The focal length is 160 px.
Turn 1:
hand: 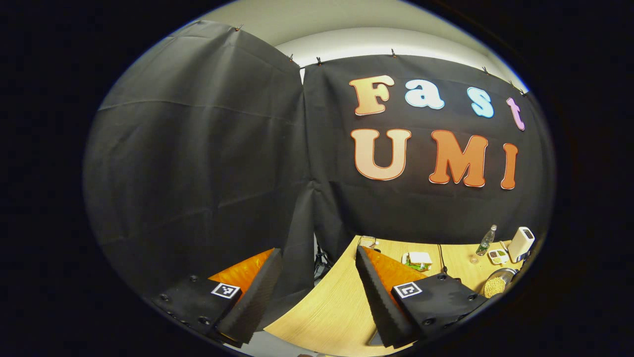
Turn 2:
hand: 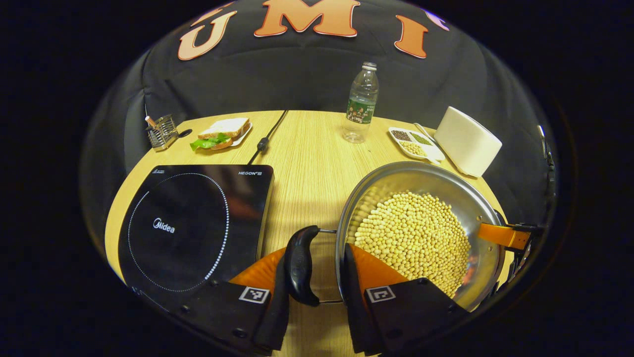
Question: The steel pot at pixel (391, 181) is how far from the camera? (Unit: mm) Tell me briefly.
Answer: Approximately 204 millimeters.

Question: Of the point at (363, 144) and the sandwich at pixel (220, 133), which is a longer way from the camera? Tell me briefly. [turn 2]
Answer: The point at (363, 144).

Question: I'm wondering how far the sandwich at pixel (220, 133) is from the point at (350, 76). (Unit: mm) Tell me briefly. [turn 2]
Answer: I'd say 427 millimeters.

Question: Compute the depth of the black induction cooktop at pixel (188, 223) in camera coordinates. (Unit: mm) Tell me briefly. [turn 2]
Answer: Roughly 137 millimeters.

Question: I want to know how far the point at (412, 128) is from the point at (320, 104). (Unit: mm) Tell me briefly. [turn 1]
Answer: About 608 millimeters apart.

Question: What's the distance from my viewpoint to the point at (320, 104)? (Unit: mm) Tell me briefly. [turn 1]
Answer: 948 millimeters from the camera.

